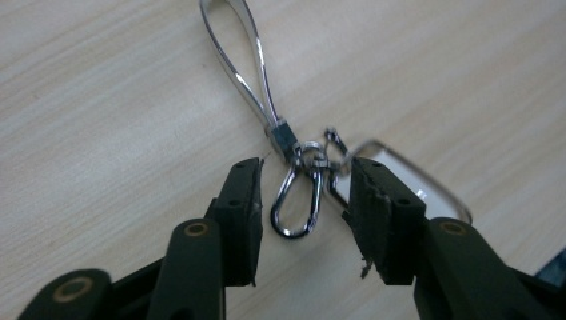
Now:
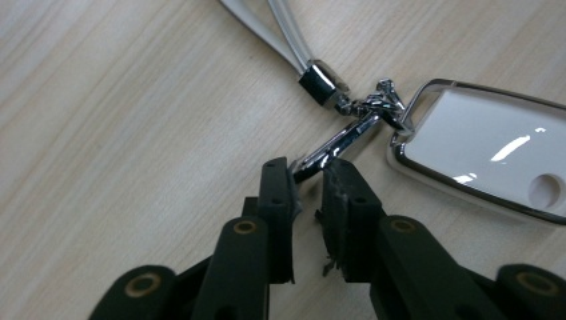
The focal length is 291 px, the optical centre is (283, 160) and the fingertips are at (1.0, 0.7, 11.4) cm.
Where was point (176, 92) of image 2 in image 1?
[128, 73]
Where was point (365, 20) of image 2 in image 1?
[305, 68]
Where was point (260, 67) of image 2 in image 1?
[209, 76]
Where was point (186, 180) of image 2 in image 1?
[114, 151]
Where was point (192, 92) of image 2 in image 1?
[143, 78]
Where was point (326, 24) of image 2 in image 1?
[273, 60]
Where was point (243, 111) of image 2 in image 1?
[183, 108]
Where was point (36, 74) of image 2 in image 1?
out of view
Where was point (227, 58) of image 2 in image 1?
[184, 59]
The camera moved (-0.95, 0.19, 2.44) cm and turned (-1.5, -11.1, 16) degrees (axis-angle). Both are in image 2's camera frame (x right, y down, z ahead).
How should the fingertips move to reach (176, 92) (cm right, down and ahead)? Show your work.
Match in image 1: (128, 73)
Lens distortion: small
Corrected for the turn = (128, 73) rotated by (1.5, 11.1, -16) degrees = (176, 108)
Parallax in y = 108 - 92 = 16 px
Pixels from centre = 108 - 160 = -52 px
Depth = (focal length * move down - pixels from centre * move ahead) / parallax = (291 * 0.19 - (-52) * 2.44) / 16 = (55.29 - (-126.88)) / 16 = 182.17 / 16 = 11.4 cm
Right of the camera = (x - centre x) * depth / focal length = (176 - 283) * 11.4 / 291 = -4.2 cm
Down from the camera = (y - centre y) * depth / focal length = (92 - 160) * 11.4 / 291 = -2.7 cm
From the fingertips = (right, down, depth) - fingertips = (-4.2, -2.7, 11.4) - (1.0, 0.7, 11.4) = (-5.2, -3.4, 0.0) cm
Between the fingers? no
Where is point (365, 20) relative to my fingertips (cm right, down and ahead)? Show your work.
Match in image 1: (305, 68)
Lens distortion: small
Corrected for the turn = (305, 68) rotated by (1.5, 11.1, -16) degrees = (334, 47)
Parallax in x = 334 - 365 = -31 px
Pixels from centre = 334 - 283 = 51 px
Depth = (focal length * move right - pixels from centre * move ahead) / parallax = (291 * (-0.95) - 51 * 2.44) / (-31) = (-276.45 - 124.44) / (-31) = -400.89 / (-31) = 12.9 cm
Right of the camera = (x - centre x) * depth / focal length = (365 - 283) * 12.9 / 291 = 3.6 cm
Down from the camera = (y - centre y) * depth / focal length = (20 - 160) * 12.9 / 291 = -6.2 cm
From the fingertips = (right, down, depth) - fingertips = (3.6, -6.2, 12.9) - (1.0, 0.7, 11.4) = (2.6, -6.9, 1.5) cm
Between the fingers? no
